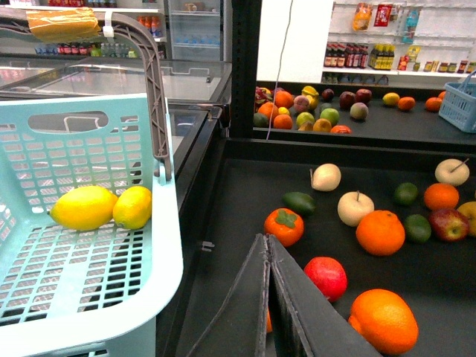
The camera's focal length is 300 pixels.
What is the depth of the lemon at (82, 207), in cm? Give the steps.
Actual size ≈ 6.4 cm
Endpoints: (76, 229), (89, 186)
Size in pixels = √((89 - 76)² + (229 - 186)²) = 45 px
Distance = focal length × actual size / size in pixels = 300 × 6.4 / 45 = 42.7 cm
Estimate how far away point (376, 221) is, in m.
0.63
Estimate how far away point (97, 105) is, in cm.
41.7
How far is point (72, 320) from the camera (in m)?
0.14
